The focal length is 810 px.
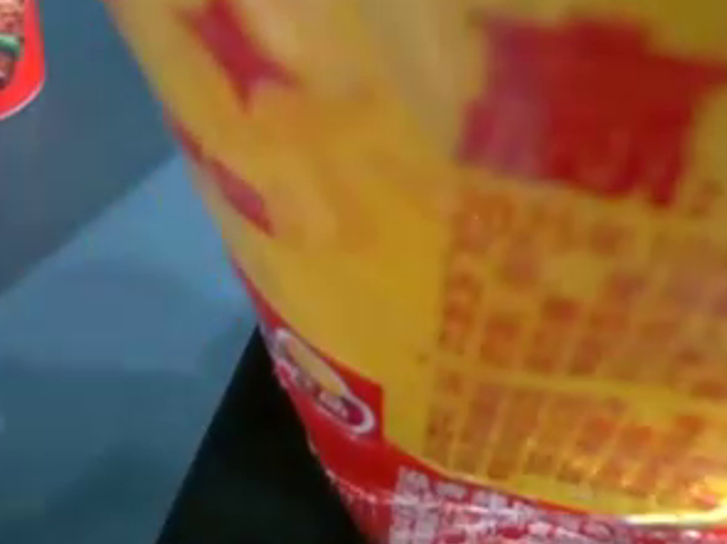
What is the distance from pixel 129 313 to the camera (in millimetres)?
301

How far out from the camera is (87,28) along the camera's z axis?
0.391 m

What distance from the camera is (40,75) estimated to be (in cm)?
35.9

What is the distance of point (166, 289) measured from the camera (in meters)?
0.309

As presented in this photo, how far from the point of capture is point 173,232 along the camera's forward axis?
0.325m

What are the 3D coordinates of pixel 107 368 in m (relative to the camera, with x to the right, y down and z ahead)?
(-0.089, 0.033, 0.287)

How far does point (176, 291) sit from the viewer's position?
1.015 ft

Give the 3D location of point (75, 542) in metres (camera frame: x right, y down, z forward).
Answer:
(-0.088, 0.083, 0.254)

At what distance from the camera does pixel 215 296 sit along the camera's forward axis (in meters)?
0.312

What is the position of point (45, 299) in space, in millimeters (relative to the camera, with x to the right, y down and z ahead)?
(-115, 10, 298)

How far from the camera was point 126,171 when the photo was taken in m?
0.341

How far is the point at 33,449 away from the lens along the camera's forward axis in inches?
10.51
